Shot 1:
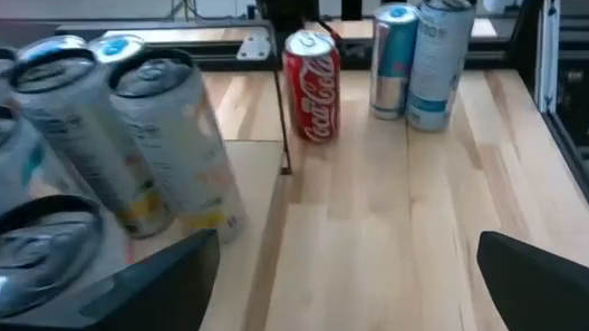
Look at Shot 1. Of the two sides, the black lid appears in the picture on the left.
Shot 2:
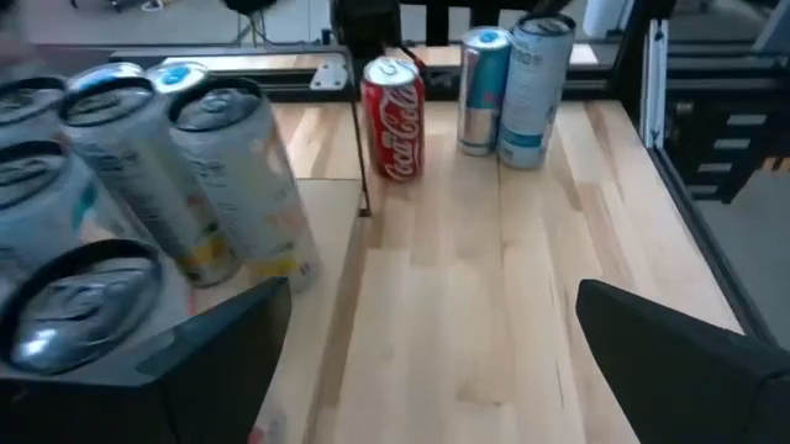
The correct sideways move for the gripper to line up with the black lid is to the left.
